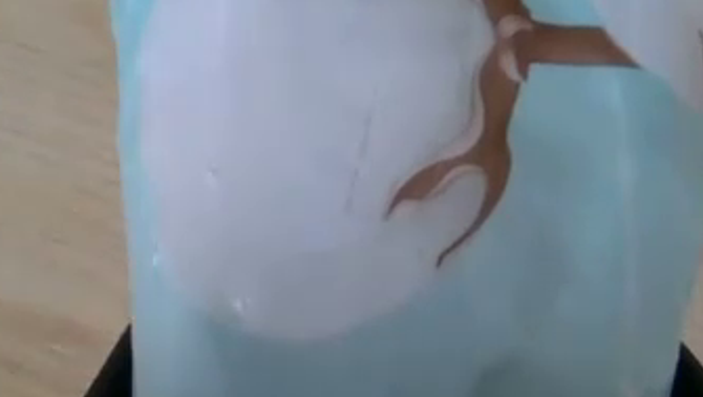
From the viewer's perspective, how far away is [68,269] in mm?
209

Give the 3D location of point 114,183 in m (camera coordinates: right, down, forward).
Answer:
(-0.074, -0.004, 0.215)

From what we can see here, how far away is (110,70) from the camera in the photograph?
0.225 m

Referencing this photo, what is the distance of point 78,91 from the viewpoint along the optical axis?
22.4 centimetres

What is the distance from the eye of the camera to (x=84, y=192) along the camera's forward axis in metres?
0.215

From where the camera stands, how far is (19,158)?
0.220 meters

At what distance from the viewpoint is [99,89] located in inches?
8.81

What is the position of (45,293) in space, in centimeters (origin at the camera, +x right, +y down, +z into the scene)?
(-9.4, 2.9, 20.8)

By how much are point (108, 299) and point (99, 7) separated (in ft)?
0.319

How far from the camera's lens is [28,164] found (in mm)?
219

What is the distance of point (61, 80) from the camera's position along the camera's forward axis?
0.740 ft

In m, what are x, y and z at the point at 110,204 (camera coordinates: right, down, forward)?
(-0.075, 0.002, 0.214)

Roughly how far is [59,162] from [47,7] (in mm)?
55

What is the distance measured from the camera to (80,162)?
0.715ft
